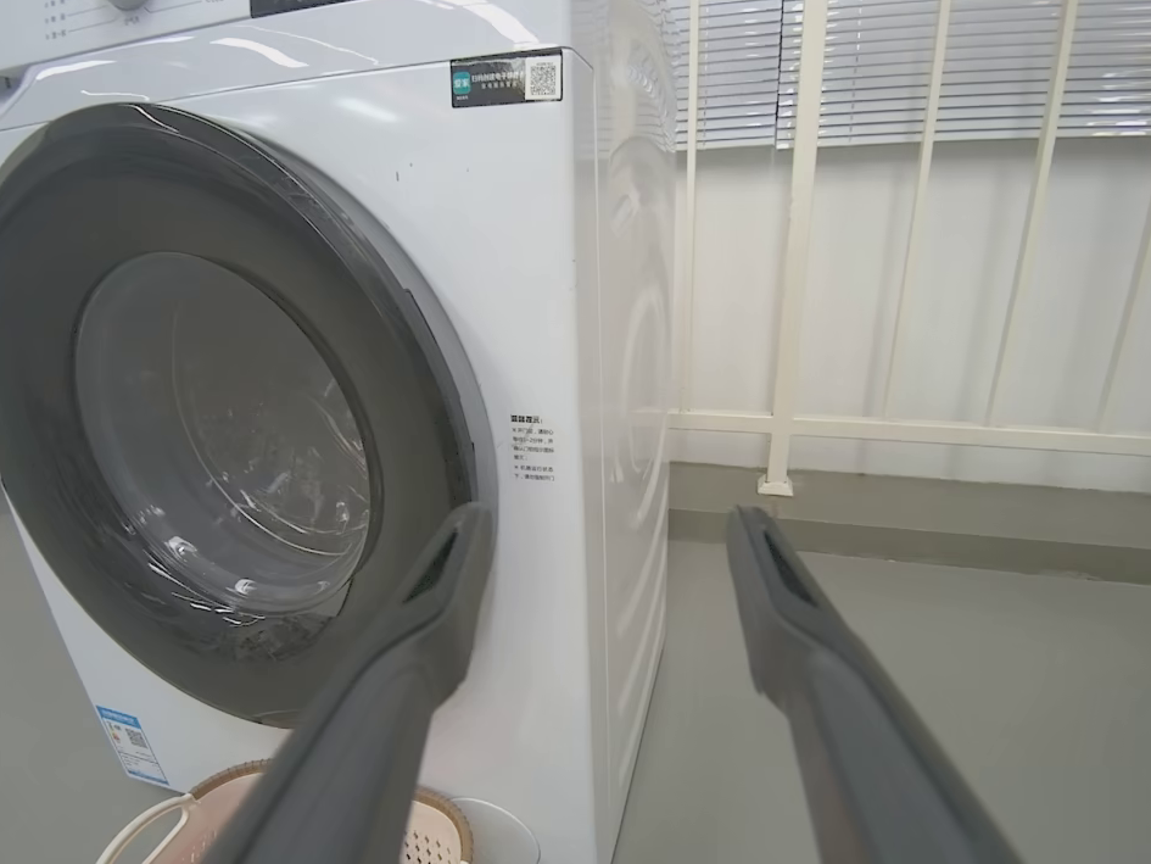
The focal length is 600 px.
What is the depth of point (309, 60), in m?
0.344
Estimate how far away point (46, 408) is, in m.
0.494
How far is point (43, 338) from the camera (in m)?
0.463
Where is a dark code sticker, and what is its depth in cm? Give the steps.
Position in the image: (507, 78)
Endpoints: (450, 82), (561, 74)
Size in pixels = √((561 − 450)² + (82 − 74)²) = 111 px
Physical size ≈ 6.3 cm
Distance = focal length × physical size ÷ size in pixels = 600 × 6.3 ÷ 111 = 34.1 cm
